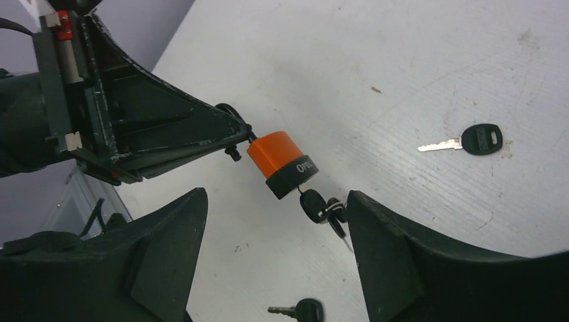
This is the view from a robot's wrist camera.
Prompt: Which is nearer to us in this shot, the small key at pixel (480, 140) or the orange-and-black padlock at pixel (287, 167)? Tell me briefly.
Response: The orange-and-black padlock is closer to the camera.

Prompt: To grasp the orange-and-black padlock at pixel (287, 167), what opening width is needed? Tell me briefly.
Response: Around 1.2 inches, I'd say.

